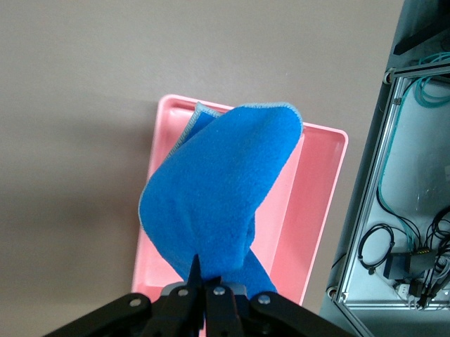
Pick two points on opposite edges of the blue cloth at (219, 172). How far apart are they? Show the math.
True size ≈ 9.9 cm
Opposite edges: (202, 276), (230, 111)
Apparent size = √((230 − 202)² + (276 − 111)²) = 167 px
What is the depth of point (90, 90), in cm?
37.1
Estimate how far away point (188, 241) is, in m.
0.148
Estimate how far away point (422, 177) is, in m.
1.266
